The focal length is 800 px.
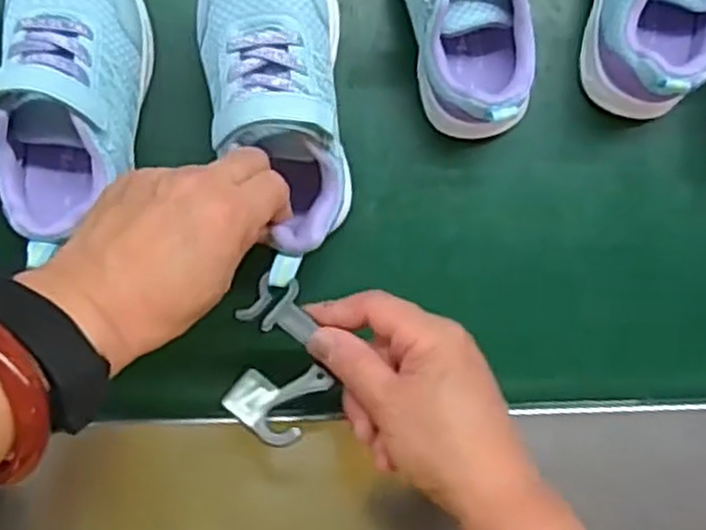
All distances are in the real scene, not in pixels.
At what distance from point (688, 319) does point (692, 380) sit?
0.036m

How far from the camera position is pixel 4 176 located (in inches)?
15.53

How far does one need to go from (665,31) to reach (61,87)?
32.7 centimetres

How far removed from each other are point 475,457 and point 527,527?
3.4 cm

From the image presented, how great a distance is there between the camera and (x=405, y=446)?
35.3 cm

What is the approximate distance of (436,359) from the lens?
0.357 m

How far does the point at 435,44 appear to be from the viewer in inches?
15.95

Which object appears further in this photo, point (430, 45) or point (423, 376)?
point (430, 45)

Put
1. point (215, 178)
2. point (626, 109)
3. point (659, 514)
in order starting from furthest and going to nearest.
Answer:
point (659, 514) > point (626, 109) > point (215, 178)

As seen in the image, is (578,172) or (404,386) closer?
(404,386)

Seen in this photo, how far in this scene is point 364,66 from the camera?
1.495ft

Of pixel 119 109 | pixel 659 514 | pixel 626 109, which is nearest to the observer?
pixel 119 109

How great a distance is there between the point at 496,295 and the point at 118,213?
0.223 metres

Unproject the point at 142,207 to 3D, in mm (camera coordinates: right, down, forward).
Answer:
(-90, -25, 339)

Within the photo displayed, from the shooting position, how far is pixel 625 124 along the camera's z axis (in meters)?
0.467

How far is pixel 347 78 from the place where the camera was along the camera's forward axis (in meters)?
0.454

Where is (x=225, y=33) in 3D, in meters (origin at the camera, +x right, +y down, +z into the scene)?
(-0.061, -0.111, 0.380)

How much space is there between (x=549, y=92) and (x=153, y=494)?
1.212 ft

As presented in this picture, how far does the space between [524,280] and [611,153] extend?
0.091 meters

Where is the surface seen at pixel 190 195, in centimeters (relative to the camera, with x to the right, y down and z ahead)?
(-6.9, -3.0, 33.7)

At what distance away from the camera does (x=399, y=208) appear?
0.459 meters

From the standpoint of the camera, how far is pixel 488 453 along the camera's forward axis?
1.109 feet
